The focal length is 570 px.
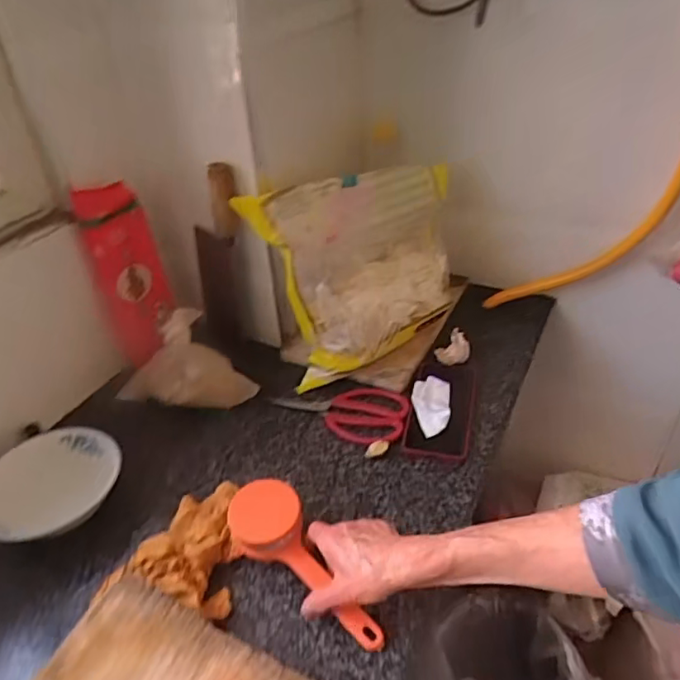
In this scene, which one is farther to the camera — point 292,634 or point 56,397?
point 56,397

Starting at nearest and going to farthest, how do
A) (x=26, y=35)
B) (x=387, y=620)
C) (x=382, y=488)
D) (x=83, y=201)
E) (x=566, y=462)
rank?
1. (x=387, y=620)
2. (x=382, y=488)
3. (x=83, y=201)
4. (x=26, y=35)
5. (x=566, y=462)

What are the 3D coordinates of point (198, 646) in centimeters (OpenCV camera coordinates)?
(-11.6, 25.3, 47.2)

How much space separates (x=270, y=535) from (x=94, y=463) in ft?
0.846

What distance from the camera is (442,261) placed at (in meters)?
0.813

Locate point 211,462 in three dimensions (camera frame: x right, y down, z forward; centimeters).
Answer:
(-15.9, 15.1, 70.8)

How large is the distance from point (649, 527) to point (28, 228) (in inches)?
27.57

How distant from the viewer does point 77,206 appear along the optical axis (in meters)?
0.729

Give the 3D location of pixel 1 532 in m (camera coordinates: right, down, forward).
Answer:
(-0.345, 0.196, 0.583)

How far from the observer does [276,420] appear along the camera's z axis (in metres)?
0.754

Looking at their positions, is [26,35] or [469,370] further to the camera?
[26,35]

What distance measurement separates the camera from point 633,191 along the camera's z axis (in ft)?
2.811

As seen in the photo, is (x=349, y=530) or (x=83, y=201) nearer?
(x=349, y=530)

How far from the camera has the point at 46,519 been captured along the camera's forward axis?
59.8cm

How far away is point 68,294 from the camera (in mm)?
732

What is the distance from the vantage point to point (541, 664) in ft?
3.160

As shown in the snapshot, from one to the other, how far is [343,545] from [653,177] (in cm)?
71.7

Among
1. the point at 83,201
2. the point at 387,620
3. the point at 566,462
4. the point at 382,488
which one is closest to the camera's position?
the point at 387,620

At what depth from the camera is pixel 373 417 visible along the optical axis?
737 mm

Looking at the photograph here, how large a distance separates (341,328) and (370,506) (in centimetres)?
23.3

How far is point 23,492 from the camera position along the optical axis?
2.040ft

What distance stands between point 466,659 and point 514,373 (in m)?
0.574

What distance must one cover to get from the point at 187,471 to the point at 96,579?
0.153 metres
